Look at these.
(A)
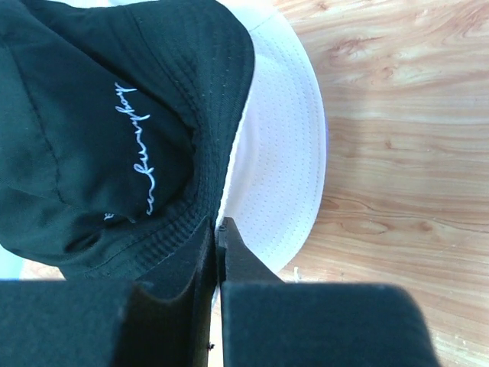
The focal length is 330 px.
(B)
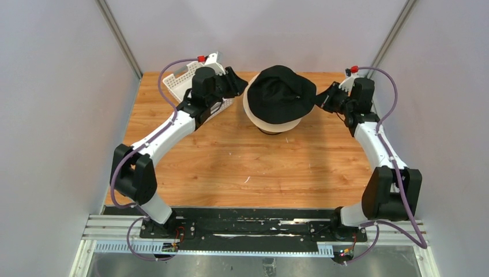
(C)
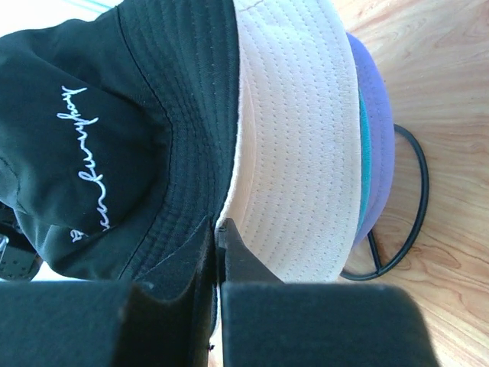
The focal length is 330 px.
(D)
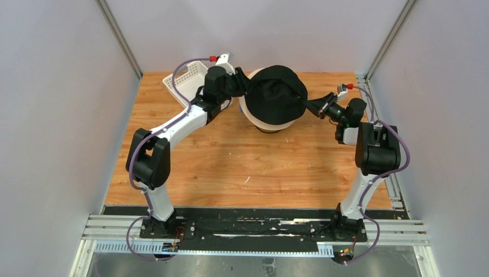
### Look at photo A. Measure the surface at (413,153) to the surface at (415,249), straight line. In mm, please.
around 87 mm

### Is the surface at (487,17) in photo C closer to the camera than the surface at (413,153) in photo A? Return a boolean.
true

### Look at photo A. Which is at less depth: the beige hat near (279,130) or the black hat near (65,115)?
the black hat

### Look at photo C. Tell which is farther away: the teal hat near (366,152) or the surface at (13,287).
the teal hat near (366,152)

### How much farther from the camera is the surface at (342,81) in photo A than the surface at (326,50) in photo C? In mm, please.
207 mm

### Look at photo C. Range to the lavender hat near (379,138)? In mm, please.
around 163 mm

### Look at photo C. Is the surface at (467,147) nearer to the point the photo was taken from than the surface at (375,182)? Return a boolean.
false

